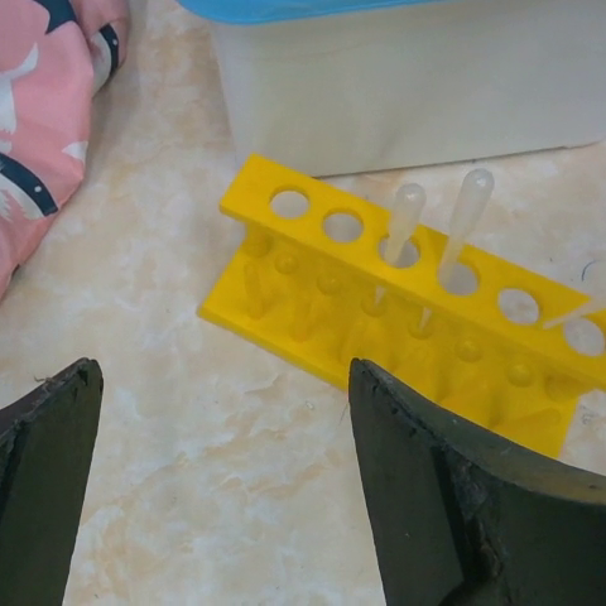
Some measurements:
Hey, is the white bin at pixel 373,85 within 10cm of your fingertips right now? no
